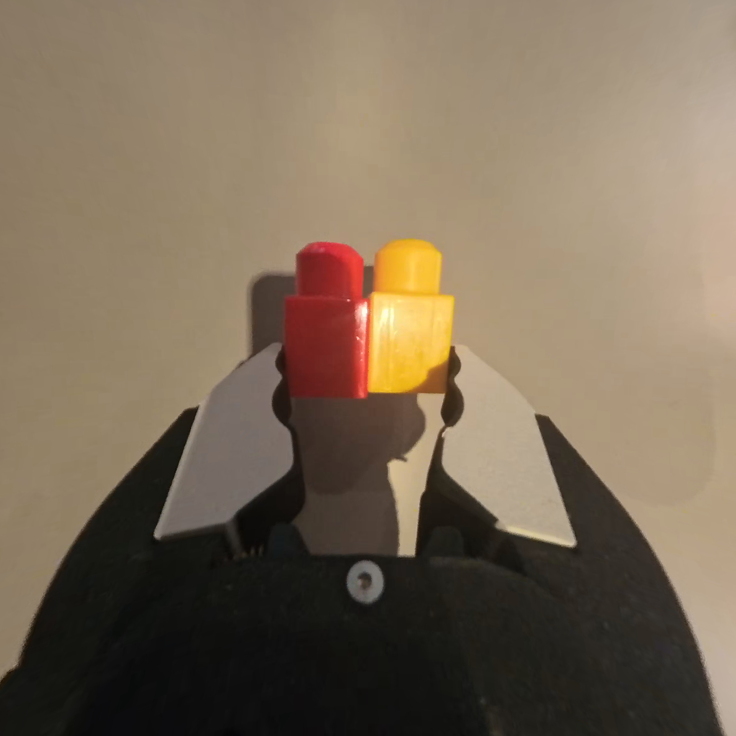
<question>Depth ordering question: the spot at pixel <447, 48> in front of the spot at pixel <205, 452> relative to the camera?
A. Yes
B. No</question>
<answer>B.</answer>
<question>What's the distance between the spot at pixel <205, 452> and the spot at pixel <331, 360>?
A. 1.0 in
B. 4.2 in
C. 8.5 in
D. 2.1 in</question>
<answer>D.</answer>
<question>How much further from the lens than the spot at pixel <79, 156> is the spot at pixel <491, 133>?
A. 0.7 in
B. 1.4 in</question>
<answer>B.</answer>
<question>Out of the spot at pixel <331, 360> and the spot at pixel <688, 370>, which is closer in?
A. the spot at pixel <688, 370>
B. the spot at pixel <331, 360></question>
<answer>B.</answer>
<question>depth of the spot at pixel <365, 424>
A. 10.9 in
B. 7.3 in</question>
<answer>B.</answer>
<question>The spot at pixel <688, 370> from the spot at pixel <365, 424>, distance?
A. 5.5 in
B. 9.2 in</question>
<answer>B.</answer>
<question>Roughly how far is the spot at pixel <79, 156> from the spot at pixel <447, 48> in the actual scene?
A. 9.4 in
B. 5.7 in</question>
<answer>A.</answer>
